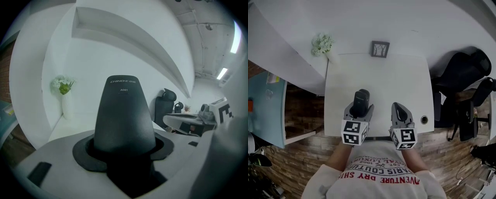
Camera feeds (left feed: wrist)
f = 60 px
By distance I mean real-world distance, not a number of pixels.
(1) Measure how far the point at (153, 101) and the point at (167, 96) are from each other.
Solution: 24.9 centimeters
(2) Hey, which is nearer the camera, the point at (153, 67) or the point at (153, 101)?
Solution: the point at (153, 67)
(3) What's the distance between the point at (82, 70) and the point at (126, 69)?
Solution: 34.4 centimeters
(4) What's the depth of the point at (137, 65) in this frame?
Solution: 49.8 centimeters
(5) So how far away from us is the point at (82, 70) in this picture?
Solution: 32.4 centimeters
